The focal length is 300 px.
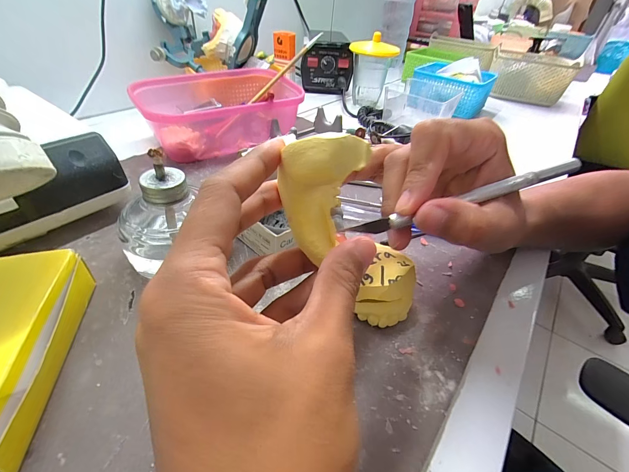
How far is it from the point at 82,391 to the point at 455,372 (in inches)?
8.35

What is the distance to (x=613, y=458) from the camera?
0.83m

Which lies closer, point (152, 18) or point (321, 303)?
point (321, 303)

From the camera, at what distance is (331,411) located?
0.09 meters

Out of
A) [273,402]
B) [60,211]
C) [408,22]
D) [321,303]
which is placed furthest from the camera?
[408,22]

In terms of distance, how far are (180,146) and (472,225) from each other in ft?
1.01

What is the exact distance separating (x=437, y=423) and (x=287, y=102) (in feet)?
1.14

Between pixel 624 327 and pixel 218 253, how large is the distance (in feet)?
5.07

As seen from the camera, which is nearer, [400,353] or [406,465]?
[406,465]

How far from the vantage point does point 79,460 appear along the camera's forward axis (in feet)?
0.45

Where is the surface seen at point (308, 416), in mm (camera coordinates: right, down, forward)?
(-2, 50, 81)

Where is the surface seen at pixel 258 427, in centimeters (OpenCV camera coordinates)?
(-1.4, 4.9, 7.6)

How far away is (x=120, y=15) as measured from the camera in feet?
1.41

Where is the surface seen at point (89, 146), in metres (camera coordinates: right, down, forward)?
(-0.178, -0.071, 0.235)

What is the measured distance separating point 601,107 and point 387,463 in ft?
5.07

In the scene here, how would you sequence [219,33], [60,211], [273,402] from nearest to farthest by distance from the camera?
[273,402] < [60,211] < [219,33]

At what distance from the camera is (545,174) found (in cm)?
16.5

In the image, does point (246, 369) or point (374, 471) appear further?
point (374, 471)

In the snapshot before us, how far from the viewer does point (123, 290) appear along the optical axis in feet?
0.69

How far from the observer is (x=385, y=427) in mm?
157

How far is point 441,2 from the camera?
37.77 inches

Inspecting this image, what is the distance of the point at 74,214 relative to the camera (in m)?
0.24
